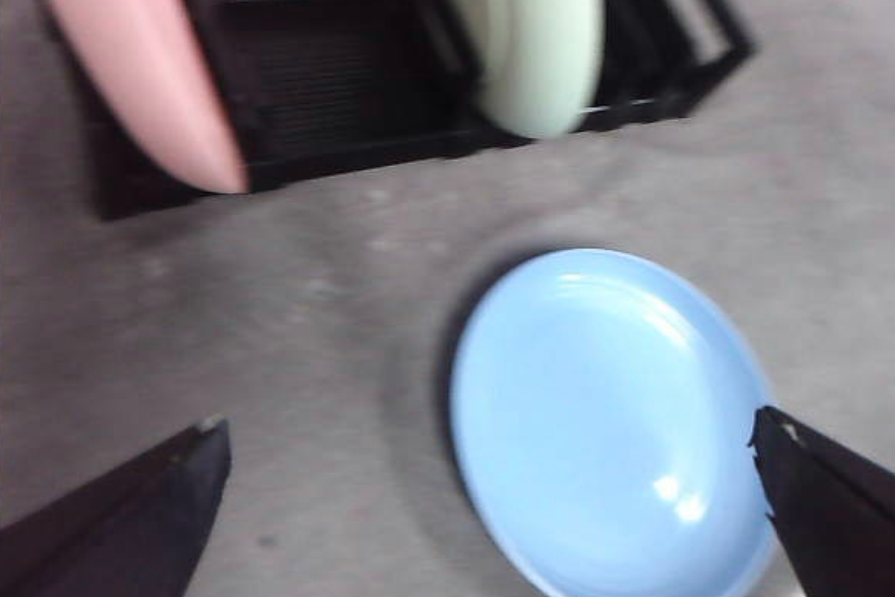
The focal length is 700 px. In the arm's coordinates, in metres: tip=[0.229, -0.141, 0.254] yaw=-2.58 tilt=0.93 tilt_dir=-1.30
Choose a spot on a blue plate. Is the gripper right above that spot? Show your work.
Blue plate: pixel (610, 393)
Going straight down, the gripper lands at: (313, 577)
Error right in the picture ≈ 0.152 m
Error up in the picture ≈ 0.097 m
Picture right, in the arm's axes = (cos(yaw), sin(yaw)) = (cos(-2.58), sin(-2.58)) = (-0.846, -0.533)
Picture up, in the arm's axes = (-sin(yaw), cos(yaw)) = (0.533, -0.846)
Move = error right * picture right + error up * picture up = 0.152 * (-0.846, -0.533) + 0.097 * (0.533, -0.846) = (-0.077, -0.163) m
New position = tip + move = (0.229, -0.141) + (-0.077, -0.163) = (0.152, -0.304) m
Length of the move = sqrt((-0.077)^2 + (-0.163)^2) = 0.180 m
Lined up (within 0.02 m)? 0.180 >= 0.02, so no
